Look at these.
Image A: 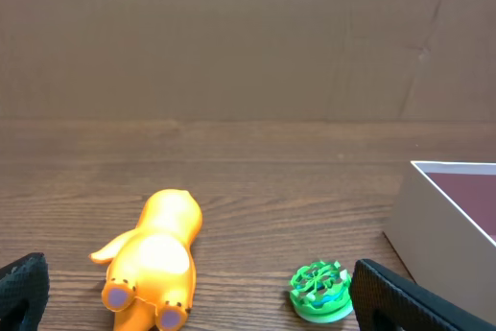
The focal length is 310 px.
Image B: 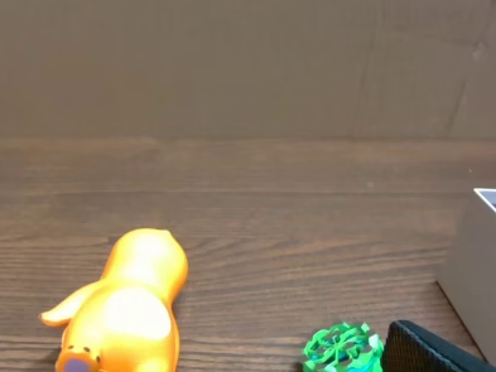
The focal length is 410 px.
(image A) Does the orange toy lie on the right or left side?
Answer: Left
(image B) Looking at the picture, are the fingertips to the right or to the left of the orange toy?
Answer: Right
